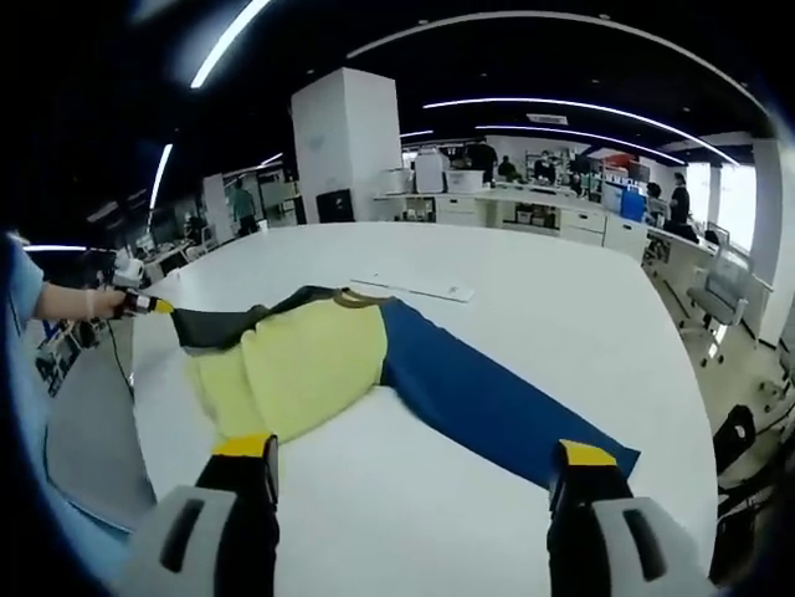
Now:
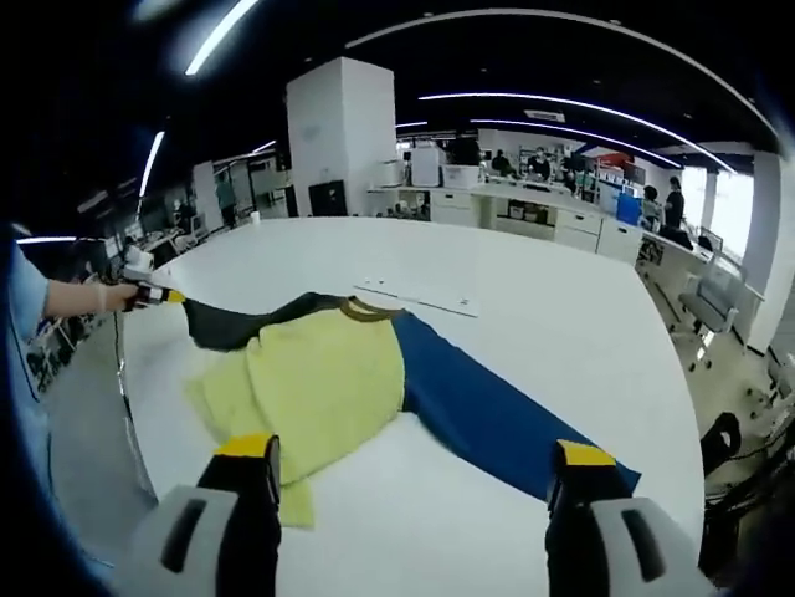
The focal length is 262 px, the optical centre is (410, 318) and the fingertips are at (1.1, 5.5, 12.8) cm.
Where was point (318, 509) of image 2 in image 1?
[291, 476]
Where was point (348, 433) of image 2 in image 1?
[328, 405]
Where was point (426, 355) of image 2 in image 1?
[411, 336]
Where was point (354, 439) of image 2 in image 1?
[333, 410]
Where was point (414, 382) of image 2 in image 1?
[395, 359]
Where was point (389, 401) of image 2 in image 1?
[370, 376]
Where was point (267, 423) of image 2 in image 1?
[259, 407]
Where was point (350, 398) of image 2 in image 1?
[334, 374]
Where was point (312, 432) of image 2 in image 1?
[295, 405]
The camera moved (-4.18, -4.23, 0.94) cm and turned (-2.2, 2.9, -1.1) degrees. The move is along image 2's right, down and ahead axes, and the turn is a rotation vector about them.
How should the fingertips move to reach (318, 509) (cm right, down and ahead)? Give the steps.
Same point in image 1: (291, 476)
Lens distortion: too large to triangulate
Depth by eye ~ 19.7 cm
Right of the camera ~ -9.1 cm
Down from the camera ~ 18.9 cm
From the fingertips = (right, down, depth) - fingertips = (-9.1, 18.9, 19.7) - (1.1, 5.5, 12.8) = (-10.2, 13.4, 6.9) cm
Between the fingers? no
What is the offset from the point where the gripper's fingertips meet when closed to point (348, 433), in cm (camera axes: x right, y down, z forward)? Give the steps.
Same point in image 1: (328, 405)
Lens distortion: too large to triangulate
Depth by eye ~ 27.1 cm
Right of the camera ~ -7.0 cm
Down from the camera ~ 13.0 cm
From the fingertips = (right, down, depth) - fingertips = (-7.0, 13.0, 27.1) - (1.1, 5.5, 12.8) = (-8.1, 7.5, 14.3) cm
Between the fingers? no
